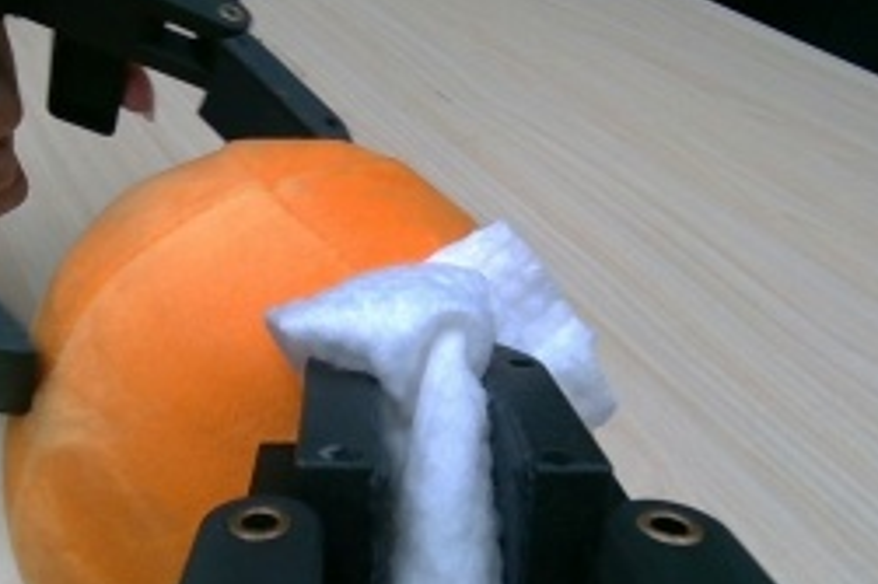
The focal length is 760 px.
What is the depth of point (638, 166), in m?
0.372
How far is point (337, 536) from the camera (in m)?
0.074
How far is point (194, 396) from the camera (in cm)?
10.2
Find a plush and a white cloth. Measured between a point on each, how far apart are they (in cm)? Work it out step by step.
Plush: at (169, 389), depth ≈ 10.2 cm
White cloth: at (407, 323), depth ≈ 9.0 cm
Offset across the image ≈ 3.2 cm
Depth offset = 10.2 − 9.0 = 1.2 cm
Distance = √(offset across the image² + depth offset²) = √(3.2² + 1.2²) = 3.4 cm
